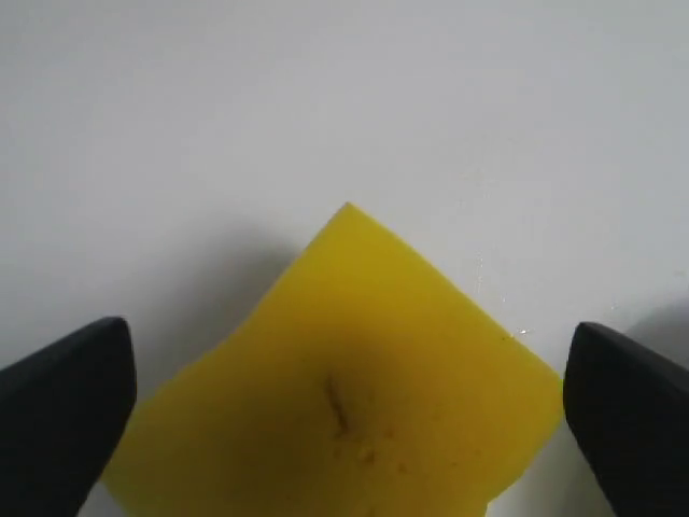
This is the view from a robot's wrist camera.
the sponge at (355,355) to the spot at pixel (199,67) straight line ... 214mm.
the sponge at (355,355) distance from viewpoint ... 163mm.
depth of the spot at pixel (481,177) ... 286mm.
estimated depth of the spot at pixel (93,421) ... 104mm.
shallower of the spot at pixel (328,103) and the spot at pixel (152,446) ... The spot at pixel (152,446).
depth order the spot at pixel (104,231) vs the spot at pixel (199,67) - farther ... The spot at pixel (199,67).
camera-to-spot at pixel (60,167) distance ... 267mm.
